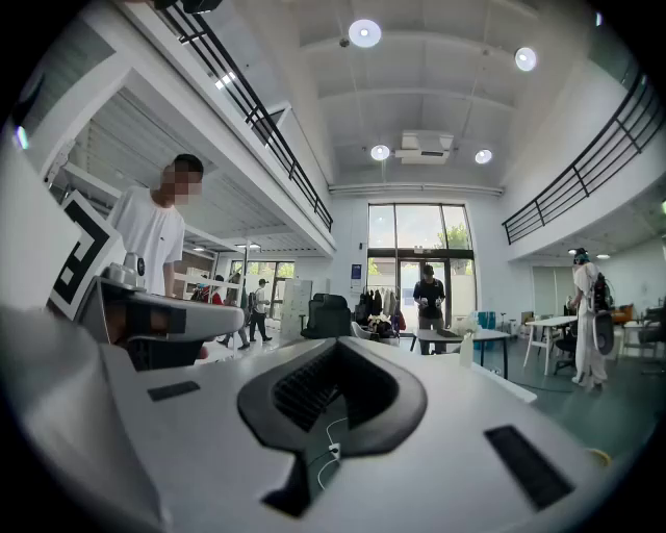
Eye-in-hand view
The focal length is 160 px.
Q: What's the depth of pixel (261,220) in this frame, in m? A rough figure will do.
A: 3.24m, roughly.
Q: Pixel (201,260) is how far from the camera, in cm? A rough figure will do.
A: Close to 506cm.
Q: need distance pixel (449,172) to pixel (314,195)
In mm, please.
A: Just about 4595mm.
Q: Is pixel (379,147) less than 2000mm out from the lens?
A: no
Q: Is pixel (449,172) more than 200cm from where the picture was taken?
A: yes
